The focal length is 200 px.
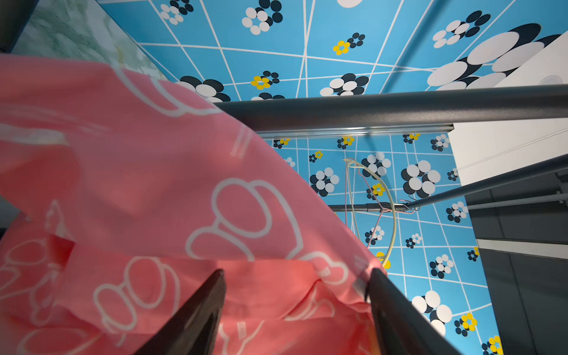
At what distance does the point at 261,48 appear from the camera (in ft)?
1.483

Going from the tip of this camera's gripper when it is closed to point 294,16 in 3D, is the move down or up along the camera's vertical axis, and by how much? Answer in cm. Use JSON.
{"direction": "up", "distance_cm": 32.4}

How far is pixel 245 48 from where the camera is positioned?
0.451 metres

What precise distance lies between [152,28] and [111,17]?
0.067 meters

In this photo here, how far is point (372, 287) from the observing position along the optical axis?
9.1 cm

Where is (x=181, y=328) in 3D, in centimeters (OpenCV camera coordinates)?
(-3.5, 4.7, 6.2)

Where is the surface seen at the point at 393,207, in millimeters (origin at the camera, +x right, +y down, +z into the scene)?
(315, 120, 629)

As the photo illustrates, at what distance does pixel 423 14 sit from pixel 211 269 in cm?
52.9

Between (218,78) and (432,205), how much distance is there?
0.826m

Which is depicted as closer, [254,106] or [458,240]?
[254,106]

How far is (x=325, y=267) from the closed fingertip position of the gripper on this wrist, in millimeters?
16

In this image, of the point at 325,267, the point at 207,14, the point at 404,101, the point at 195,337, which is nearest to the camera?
the point at 195,337

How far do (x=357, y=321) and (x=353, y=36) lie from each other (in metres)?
0.478

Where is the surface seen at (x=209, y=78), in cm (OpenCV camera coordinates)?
(-22.7, -22.5, 53.6)

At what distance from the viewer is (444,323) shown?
0.629 meters

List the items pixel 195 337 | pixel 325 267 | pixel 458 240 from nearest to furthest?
pixel 195 337
pixel 325 267
pixel 458 240

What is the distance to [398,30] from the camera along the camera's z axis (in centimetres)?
41.9

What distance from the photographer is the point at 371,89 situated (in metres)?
0.600

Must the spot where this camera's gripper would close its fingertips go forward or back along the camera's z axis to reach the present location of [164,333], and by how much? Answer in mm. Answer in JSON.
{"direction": "back", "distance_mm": 35}

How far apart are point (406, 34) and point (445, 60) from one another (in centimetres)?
15.7

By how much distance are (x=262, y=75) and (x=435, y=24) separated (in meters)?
0.398

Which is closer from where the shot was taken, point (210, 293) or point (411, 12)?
point (210, 293)

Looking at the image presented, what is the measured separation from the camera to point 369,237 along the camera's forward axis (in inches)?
28.41

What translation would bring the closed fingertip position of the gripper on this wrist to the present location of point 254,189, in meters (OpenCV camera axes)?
(-0.020, -0.040, 0.007)

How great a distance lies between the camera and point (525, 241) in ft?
4.881

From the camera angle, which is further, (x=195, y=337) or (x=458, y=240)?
(x=458, y=240)

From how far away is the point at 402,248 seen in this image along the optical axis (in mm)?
701
